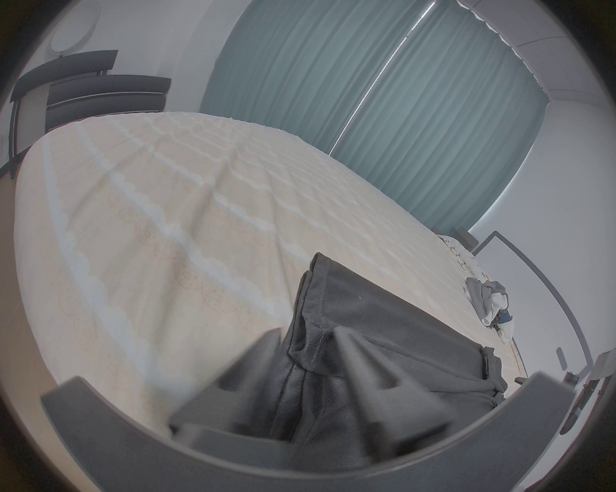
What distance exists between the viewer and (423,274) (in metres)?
0.336

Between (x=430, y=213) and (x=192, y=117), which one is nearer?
(x=192, y=117)

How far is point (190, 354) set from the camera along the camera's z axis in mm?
71

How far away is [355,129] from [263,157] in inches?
52.74

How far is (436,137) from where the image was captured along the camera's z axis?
1079 mm

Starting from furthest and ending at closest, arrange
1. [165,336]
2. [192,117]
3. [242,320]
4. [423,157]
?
[423,157], [192,117], [242,320], [165,336]

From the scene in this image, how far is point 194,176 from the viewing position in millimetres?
173

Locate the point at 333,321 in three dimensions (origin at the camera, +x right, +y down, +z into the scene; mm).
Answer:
(19, 55, 115)

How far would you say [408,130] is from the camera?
3.724 ft

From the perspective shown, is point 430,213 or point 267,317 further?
point 430,213

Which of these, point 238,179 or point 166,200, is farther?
point 238,179

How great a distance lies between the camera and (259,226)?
17.4 cm

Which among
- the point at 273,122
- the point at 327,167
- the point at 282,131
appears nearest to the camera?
the point at 327,167

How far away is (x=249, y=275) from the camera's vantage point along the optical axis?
129 mm

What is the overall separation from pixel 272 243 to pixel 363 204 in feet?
1.270

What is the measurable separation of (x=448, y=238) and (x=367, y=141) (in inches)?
43.91

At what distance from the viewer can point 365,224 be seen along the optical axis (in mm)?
357

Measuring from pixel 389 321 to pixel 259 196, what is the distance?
214 mm

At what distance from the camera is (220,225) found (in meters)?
0.149

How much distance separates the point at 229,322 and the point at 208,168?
0.208 m

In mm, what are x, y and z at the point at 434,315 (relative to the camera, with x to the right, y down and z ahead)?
(215, 118, 226)

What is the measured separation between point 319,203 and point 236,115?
185.3cm

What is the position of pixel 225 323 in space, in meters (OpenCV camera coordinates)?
(-0.052, 0.049, 0.094)
